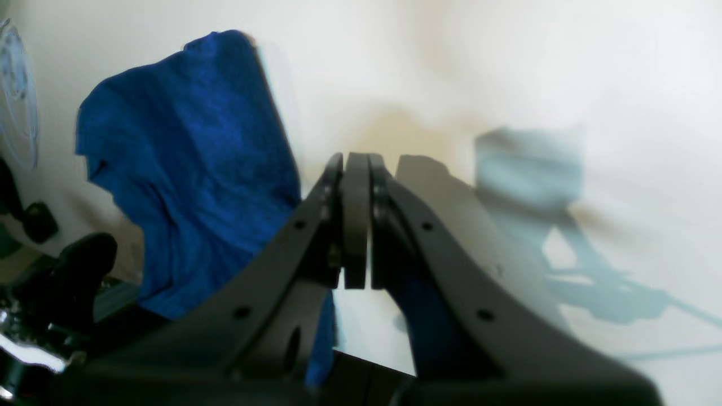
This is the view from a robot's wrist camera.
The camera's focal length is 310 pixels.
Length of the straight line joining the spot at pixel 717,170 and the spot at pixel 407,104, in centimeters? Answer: 12.3 centimetres.
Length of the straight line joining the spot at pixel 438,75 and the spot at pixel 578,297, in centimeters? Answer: 12.7 centimetres.
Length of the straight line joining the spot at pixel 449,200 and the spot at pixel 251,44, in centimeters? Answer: 15.0 centimetres.
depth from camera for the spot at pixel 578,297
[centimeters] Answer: 15.1 centimetres.
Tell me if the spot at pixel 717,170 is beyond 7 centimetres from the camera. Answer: Yes.
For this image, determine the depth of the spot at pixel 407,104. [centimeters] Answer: 15.8 centimetres.
